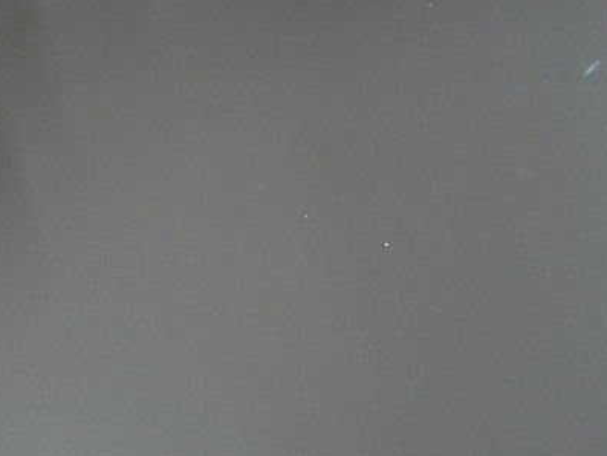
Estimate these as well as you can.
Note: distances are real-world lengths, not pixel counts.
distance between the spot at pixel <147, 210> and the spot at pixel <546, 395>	223 millimeters
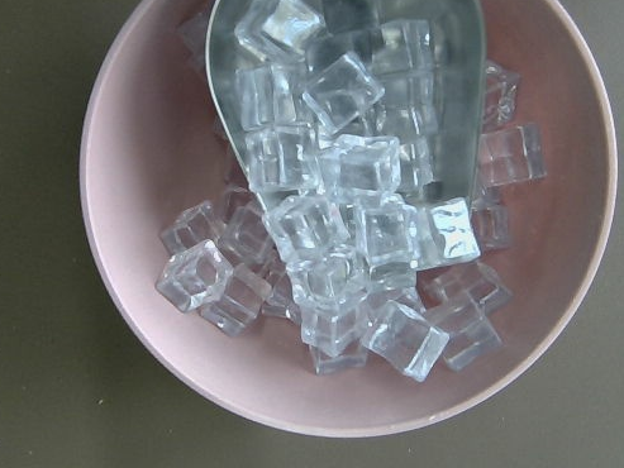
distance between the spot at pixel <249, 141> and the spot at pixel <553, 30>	119 millimeters
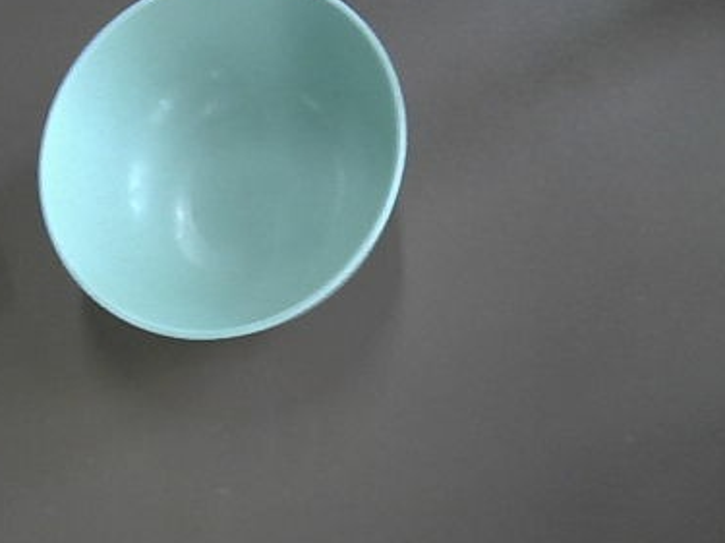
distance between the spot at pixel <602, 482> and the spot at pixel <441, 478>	57 millimeters
